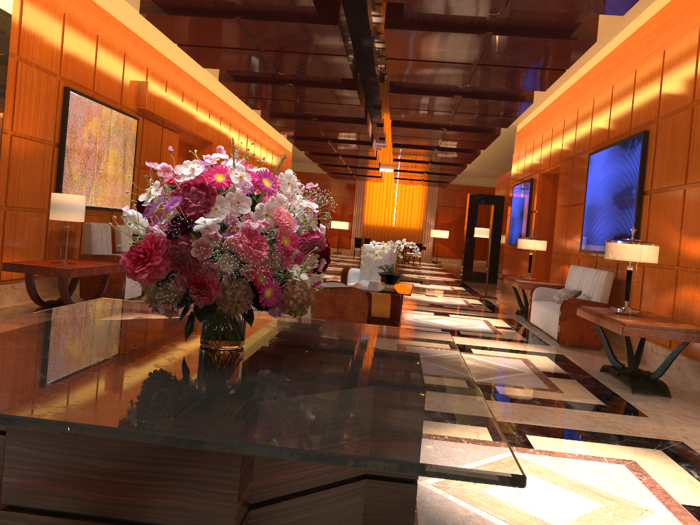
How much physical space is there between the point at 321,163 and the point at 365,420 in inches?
746

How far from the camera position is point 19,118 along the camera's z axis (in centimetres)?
654

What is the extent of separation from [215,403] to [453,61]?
6.62 meters

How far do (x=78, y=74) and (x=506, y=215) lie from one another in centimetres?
1457

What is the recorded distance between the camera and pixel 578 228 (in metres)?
9.25

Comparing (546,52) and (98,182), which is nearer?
(546,52)

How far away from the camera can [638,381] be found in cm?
514

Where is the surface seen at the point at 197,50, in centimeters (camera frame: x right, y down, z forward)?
(-197, -241, 780)

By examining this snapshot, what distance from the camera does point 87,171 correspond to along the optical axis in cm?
794

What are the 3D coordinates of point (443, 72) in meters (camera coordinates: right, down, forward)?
(1.20, -2.13, 7.81)

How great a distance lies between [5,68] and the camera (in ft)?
20.2

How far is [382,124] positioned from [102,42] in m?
9.73

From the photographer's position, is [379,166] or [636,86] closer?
[636,86]

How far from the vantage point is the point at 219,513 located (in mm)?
1276

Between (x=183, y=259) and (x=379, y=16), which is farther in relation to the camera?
(x=379, y=16)

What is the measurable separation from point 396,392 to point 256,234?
58 cm

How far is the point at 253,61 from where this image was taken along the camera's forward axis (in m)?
8.06

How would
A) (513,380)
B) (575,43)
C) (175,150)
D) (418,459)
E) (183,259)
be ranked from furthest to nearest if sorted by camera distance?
(175,150) > (575,43) > (513,380) > (183,259) > (418,459)

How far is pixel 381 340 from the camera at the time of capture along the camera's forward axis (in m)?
2.33

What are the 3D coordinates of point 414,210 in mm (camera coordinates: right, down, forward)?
(3056, -1327, 28651)

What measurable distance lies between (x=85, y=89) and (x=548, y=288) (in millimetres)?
6894

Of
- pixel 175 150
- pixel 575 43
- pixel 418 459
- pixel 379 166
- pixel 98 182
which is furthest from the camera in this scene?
pixel 379 166

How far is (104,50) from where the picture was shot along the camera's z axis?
26.9 ft
